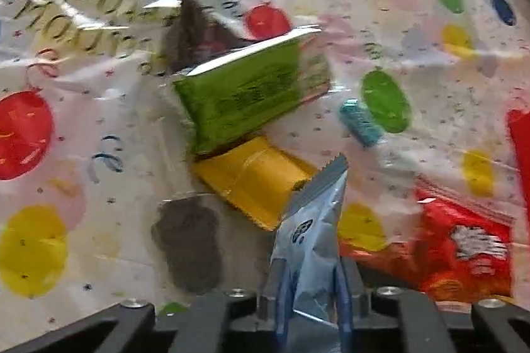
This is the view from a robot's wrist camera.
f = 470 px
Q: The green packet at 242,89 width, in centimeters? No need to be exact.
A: about 5 cm
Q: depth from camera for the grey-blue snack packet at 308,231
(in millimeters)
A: about 145 mm
